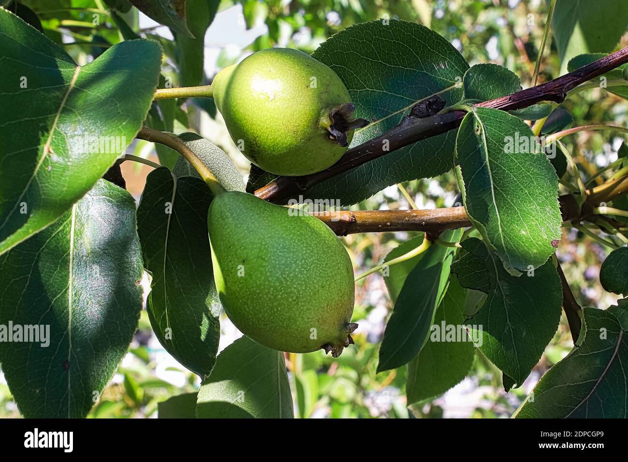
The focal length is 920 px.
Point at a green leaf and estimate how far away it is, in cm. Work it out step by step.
Pixel: (181, 267)
Edge pixels: (164, 167), (201, 377)
Apparent size = √((201 - 164)² + (377 - 167)²) = 213 px
Physical size ≈ 6.5 cm
Depth = focal length · physical size / apparent size = 920 · 6.5 / 213 = 28.1 cm
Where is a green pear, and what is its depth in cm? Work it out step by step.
Pixel: (281, 274)
Edge pixels: (216, 197), (341, 351)
Apparent size = √((341 - 216)² + (351 - 197)²) = 198 px
Physical size ≈ 5.4 cm
Depth = focal length · physical size / apparent size = 920 · 5.4 / 198 = 25.1 cm
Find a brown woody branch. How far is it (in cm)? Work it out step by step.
Pixel: (417, 219)
Edge pixels: (316, 217), (578, 209)
Apparent size = √((578 - 316)² + (217 - 209)²) = 262 px
Physical size ≈ 8.7 cm
Depth = focal length · physical size / apparent size = 920 · 8.7 / 262 = 30.5 cm
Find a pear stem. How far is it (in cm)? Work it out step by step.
Pixel: (184, 153)
Edge pixels: (142, 127), (224, 188)
Apparent size = √((224 - 142)² + (188 - 127)²) = 102 px
Physical size ≈ 3.1 cm
Depth = focal length · physical size / apparent size = 920 · 3.1 / 102 = 28.0 cm
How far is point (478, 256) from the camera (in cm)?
32.4
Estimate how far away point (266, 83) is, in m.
0.253
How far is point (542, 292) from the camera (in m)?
0.310
